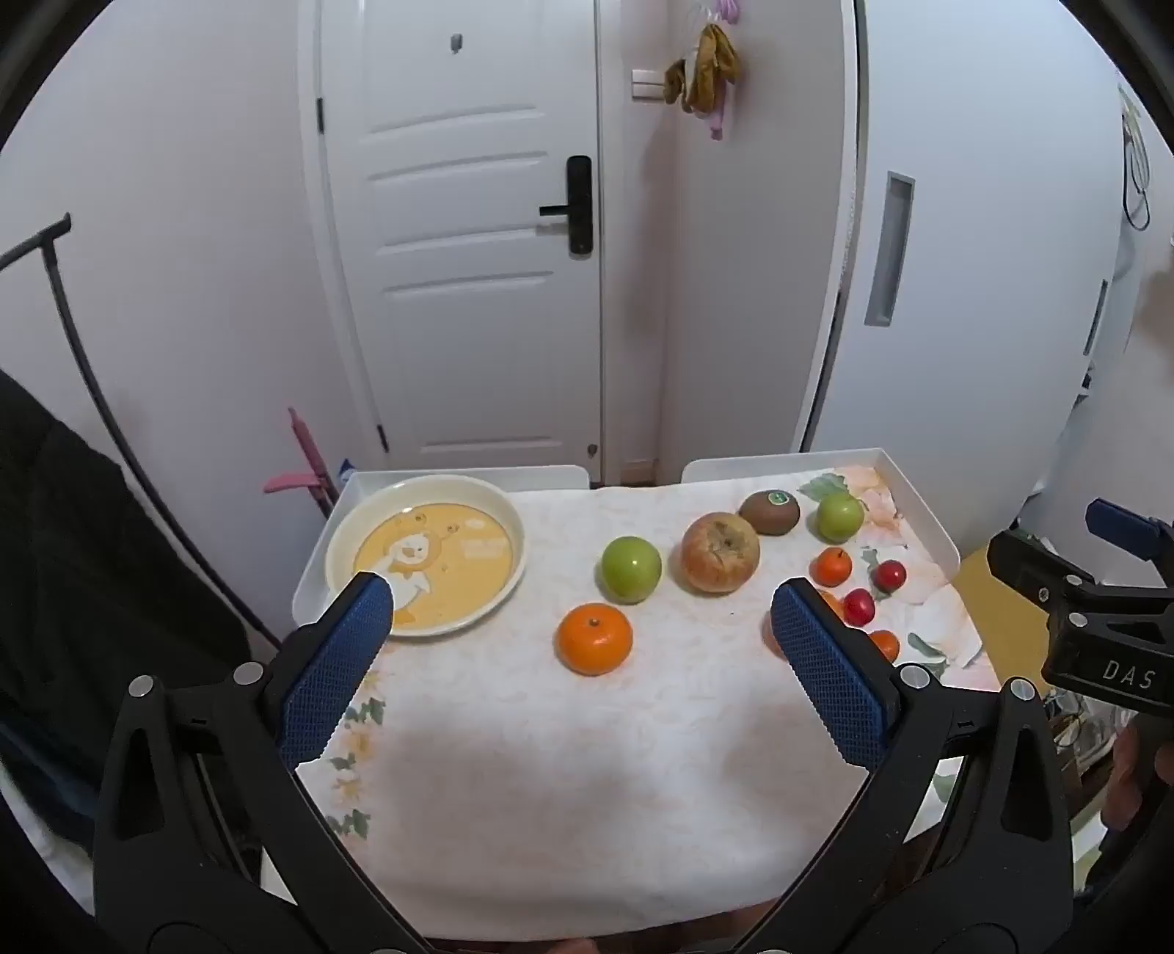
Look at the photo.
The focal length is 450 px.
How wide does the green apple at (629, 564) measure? 5.2 cm
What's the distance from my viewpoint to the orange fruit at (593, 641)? 30.6 cm
